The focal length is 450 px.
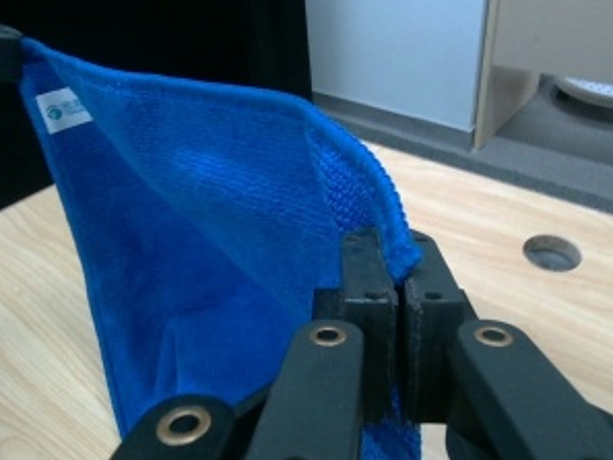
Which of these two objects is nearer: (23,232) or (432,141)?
(23,232)

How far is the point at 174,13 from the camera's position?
151.8 cm

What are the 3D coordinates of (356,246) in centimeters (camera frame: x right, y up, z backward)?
(1.1, -0.4, -9.8)

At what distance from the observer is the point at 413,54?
1584mm

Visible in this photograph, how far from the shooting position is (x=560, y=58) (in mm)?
1291

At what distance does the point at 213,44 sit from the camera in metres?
1.654

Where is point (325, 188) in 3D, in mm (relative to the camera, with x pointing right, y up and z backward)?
(6, 12, -129)

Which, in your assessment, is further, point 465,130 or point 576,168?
point 465,130

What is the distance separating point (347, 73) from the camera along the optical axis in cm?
185.5

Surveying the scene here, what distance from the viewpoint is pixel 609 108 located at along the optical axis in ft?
5.629

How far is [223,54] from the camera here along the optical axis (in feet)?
5.571

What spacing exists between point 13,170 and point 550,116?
187.3 centimetres

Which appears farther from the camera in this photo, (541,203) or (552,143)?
(552,143)

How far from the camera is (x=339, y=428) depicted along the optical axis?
51 mm

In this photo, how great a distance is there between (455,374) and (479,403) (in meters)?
0.011

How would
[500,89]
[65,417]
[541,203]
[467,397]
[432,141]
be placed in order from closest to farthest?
[467,397], [65,417], [541,203], [500,89], [432,141]

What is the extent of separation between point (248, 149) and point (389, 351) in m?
0.097

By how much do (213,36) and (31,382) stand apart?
1.517m

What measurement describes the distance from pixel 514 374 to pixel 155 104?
153 mm

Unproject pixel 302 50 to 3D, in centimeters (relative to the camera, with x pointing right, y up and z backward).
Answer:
(-1.3, 74.6, -187.4)

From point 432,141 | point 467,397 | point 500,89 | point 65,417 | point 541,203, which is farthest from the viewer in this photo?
point 432,141

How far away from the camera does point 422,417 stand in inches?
3.05

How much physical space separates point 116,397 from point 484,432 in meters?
0.293
